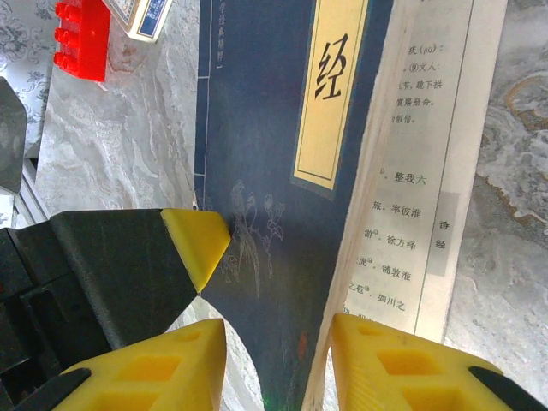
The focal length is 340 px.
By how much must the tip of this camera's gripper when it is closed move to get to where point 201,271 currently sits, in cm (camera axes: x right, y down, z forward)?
(-3.1, -0.9, 4.4)

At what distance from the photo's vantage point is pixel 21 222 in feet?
1.369

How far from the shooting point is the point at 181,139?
7.92 inches

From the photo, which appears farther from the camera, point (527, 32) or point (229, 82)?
point (229, 82)

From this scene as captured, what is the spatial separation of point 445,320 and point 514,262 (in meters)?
0.031

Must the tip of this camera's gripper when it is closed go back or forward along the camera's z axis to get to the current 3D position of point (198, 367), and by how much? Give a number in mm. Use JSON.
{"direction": "back", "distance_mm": 28}

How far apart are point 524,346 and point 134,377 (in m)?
0.116

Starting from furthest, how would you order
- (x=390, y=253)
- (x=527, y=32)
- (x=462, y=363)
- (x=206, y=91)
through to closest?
1. (x=206, y=91)
2. (x=390, y=253)
3. (x=527, y=32)
4. (x=462, y=363)

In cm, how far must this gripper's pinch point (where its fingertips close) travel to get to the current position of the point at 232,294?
7.6

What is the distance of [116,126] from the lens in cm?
24.6

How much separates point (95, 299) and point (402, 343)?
98mm

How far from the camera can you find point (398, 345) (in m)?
0.072

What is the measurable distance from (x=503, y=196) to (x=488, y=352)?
0.175 ft

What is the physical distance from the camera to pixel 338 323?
0.084 m

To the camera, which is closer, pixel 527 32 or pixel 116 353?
pixel 116 353

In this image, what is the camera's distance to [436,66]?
0.369 ft

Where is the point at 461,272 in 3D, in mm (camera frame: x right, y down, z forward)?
(64, 23, 115)

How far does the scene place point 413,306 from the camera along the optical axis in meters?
0.127

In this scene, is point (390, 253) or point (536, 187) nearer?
point (536, 187)

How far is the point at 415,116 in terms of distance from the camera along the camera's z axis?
118mm

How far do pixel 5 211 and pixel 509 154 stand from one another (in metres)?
0.533

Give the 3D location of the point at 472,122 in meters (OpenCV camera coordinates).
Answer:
(0.064, -0.027, 0.108)

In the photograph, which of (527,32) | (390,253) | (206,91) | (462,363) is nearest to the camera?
(462,363)

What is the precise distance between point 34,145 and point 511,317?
462 mm

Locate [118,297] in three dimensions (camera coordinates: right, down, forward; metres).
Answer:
(-0.055, 0.032, 0.116)

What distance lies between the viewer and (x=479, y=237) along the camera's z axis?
11.1 cm

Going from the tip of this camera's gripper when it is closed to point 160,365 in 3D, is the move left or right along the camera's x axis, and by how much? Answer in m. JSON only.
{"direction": "left", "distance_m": 0.026}
